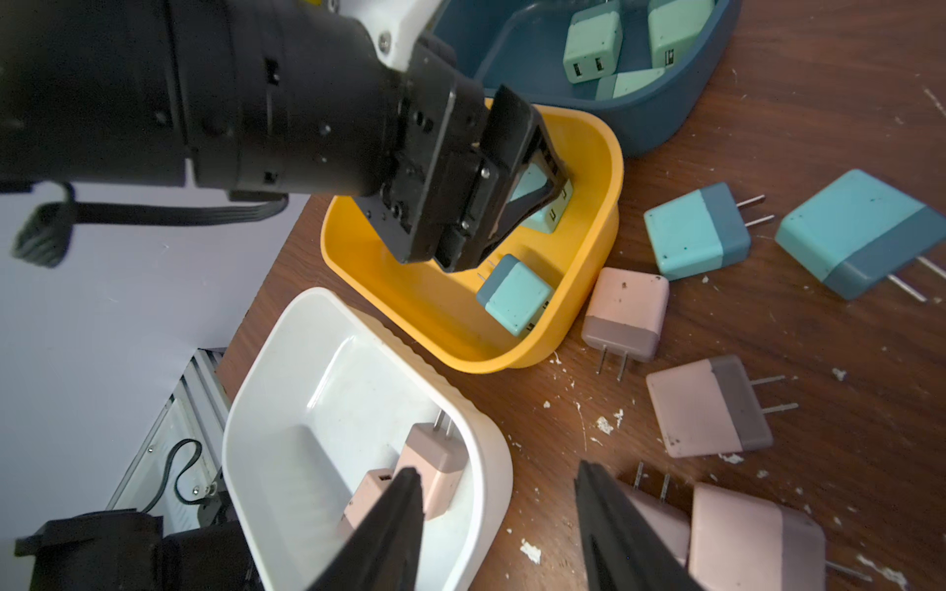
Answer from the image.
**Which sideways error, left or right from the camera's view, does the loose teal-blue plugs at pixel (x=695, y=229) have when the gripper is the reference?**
right

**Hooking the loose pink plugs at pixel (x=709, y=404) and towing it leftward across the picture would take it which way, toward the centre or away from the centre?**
toward the centre

